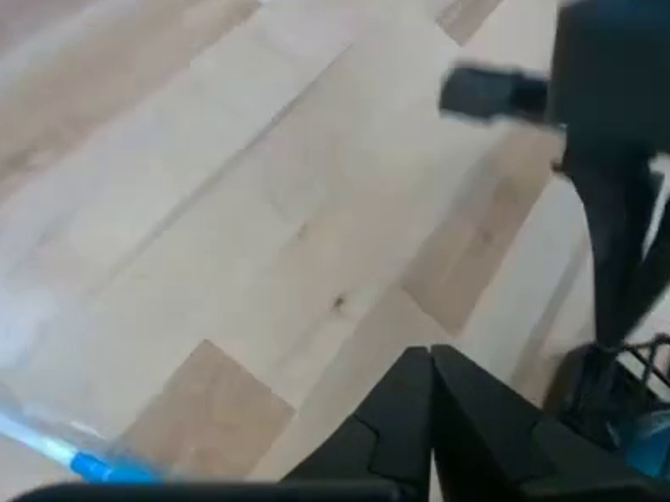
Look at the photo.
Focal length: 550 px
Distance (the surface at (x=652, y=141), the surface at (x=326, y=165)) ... 15.8 cm
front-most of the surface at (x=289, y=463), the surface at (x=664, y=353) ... the surface at (x=289, y=463)
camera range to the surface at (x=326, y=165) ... 26.6 cm
